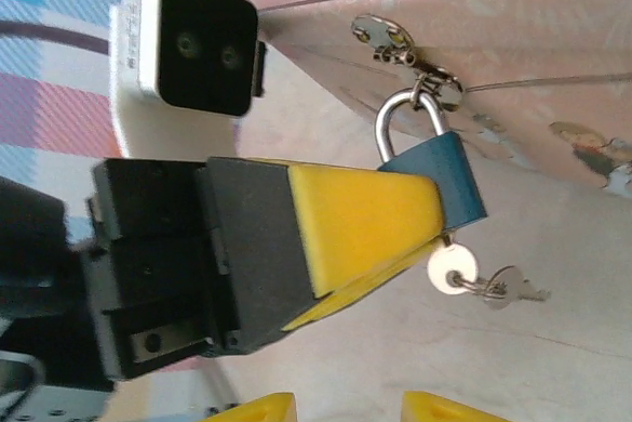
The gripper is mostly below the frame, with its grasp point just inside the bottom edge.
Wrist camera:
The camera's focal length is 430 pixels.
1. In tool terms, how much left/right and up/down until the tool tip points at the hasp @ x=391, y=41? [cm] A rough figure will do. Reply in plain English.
Jog 1 centimetre right and 7 centimetres up.
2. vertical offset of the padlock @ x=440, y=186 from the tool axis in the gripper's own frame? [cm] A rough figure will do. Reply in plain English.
Shift 4 centimetres up.
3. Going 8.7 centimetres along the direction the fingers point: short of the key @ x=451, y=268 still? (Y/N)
N
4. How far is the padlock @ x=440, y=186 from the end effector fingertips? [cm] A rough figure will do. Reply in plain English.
Close to 6 centimetres.
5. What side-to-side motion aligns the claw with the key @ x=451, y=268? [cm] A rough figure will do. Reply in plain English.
3 centimetres right or so.
